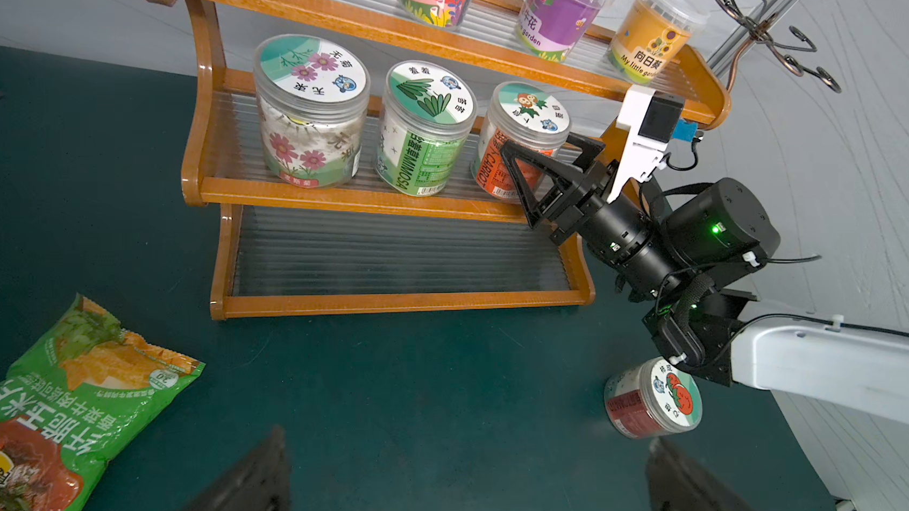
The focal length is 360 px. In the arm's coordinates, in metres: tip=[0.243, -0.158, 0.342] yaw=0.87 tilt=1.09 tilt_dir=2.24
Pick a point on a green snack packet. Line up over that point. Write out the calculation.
Green snack packet: at (43, 430)
Going straight down, the gripper lands at: (353, 493)
Gap right in the picture ≈ -0.236 m
Gap up in the picture ≈ 0.035 m
Picture right, in the arm's axes = (cos(yaw), sin(yaw)) = (cos(0.87), sin(0.87)) = (0.645, 0.764)
Picture up, in the arm's axes = (-sin(yaw), cos(yaw)) = (-0.764, 0.645)
Move = gap right · picture right + gap up · picture up = -0.236 · (0.645, 0.764) + 0.035 · (-0.764, 0.645) = (-0.179, -0.158) m
New position = tip + move = (0.243, -0.158) + (-0.179, -0.158) = (0.064, -0.316) m
Length of the move = √((-0.179)² + (-0.158)²) = 0.239 m
Lined up before the move (within 0.02 m)? 0.239 ≥ 0.02, so no
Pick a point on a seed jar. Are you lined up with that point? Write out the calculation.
Seed jar: at (312, 84)
Going straight down, the gripper lands at: (353, 493)
Gap right in the picture ≈ -0.090 m
Gap up in the picture ≈ 0.234 m
Picture right, in the arm's axes = (cos(yaw), sin(yaw)) = (cos(0.87), sin(0.87)) = (0.645, 0.764)
Picture up, in the arm's axes = (-sin(yaw), cos(yaw)) = (-0.764, 0.645)
Move = gap right · picture right + gap up · picture up = -0.090 · (0.645, 0.764) + 0.234 · (-0.764, 0.645) = (-0.237, 0.082) m
New position = tip + move = (0.243, -0.158) + (-0.237, 0.082) = (0.006, -0.076) m
Length of the move = √((-0.237)² + 0.082²) = 0.251 m
Lined up (within 0.02 m)? 0.251 ≥ 0.02, so no
